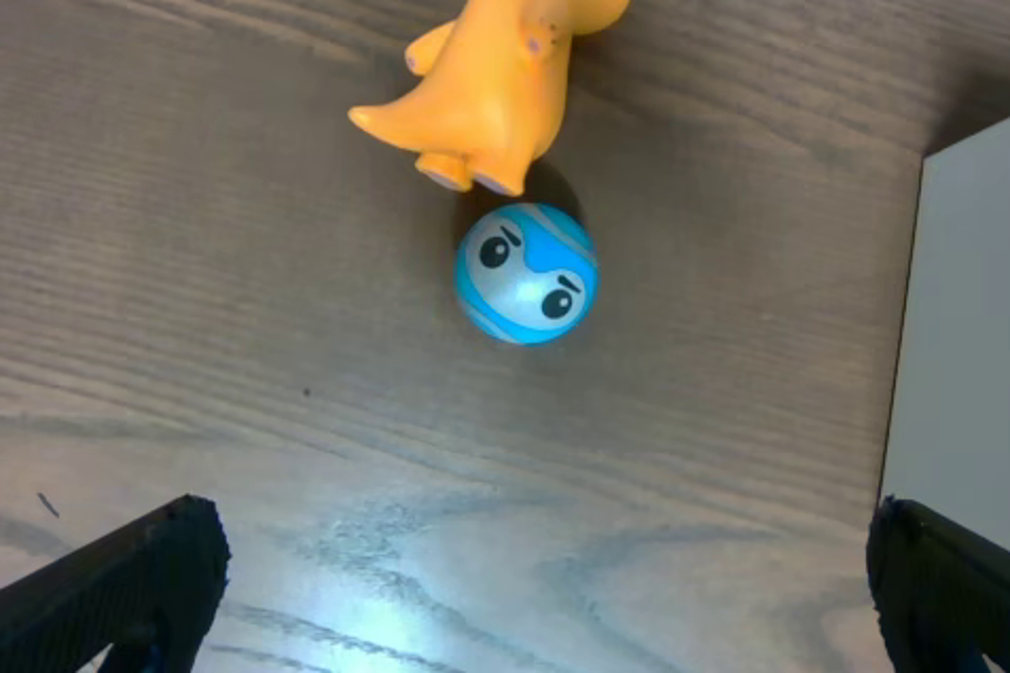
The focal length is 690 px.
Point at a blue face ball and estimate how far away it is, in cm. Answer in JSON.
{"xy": [526, 274], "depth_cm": 25.9}
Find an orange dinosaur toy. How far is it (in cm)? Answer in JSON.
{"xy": [475, 119], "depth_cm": 26.8}
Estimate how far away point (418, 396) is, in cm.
31.0
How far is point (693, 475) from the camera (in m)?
0.316
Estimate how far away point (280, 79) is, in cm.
32.1
